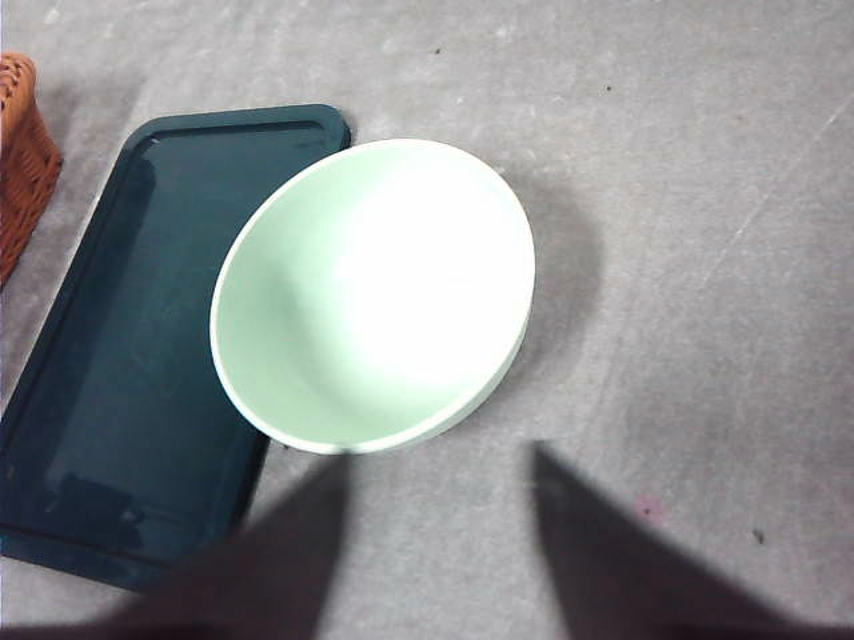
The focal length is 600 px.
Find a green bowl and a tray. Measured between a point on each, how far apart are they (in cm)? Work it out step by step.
Green bowl: at (371, 306), depth ~ 30.0 cm
Tray: at (131, 459), depth ~ 29.7 cm
Difference in the image plane ~ 13.9 cm
Depth difference = 30.0 - 29.7 = 0.3 cm
Straight-line distance = sqrt(difference in the image plane**2 + depth difference**2) = sqrt(13.9**2 + 0.3**2) = 13.9 cm
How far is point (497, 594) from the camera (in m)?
0.23
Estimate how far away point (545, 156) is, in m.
0.30
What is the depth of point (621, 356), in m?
0.25
